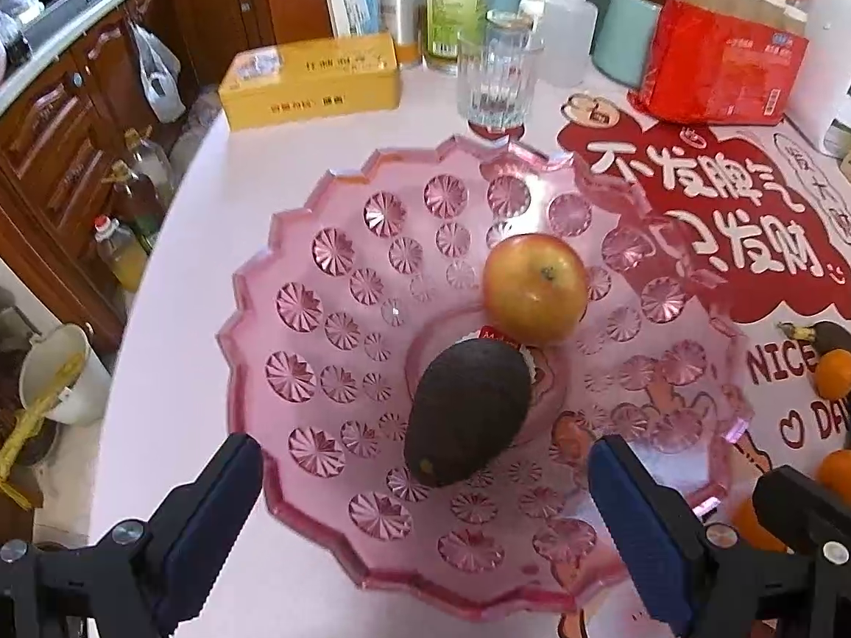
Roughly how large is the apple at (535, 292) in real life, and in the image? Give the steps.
Real size ≈ 6.3 cm
Endpoints: (535, 233), (535, 344)
Size in the image = 344 - 233 = 111 px
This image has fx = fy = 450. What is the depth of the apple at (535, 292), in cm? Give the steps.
Distance = focal length * real size / size in the image = 450 * 6.3 / 111 = 25.5 cm
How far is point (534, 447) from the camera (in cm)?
24.5
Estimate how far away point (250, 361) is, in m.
0.212
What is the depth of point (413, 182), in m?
0.288
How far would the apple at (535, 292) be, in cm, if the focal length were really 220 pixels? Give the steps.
Distance = focal length * real size / size in the image = 220 * 6.3 / 111 = 12.5 cm
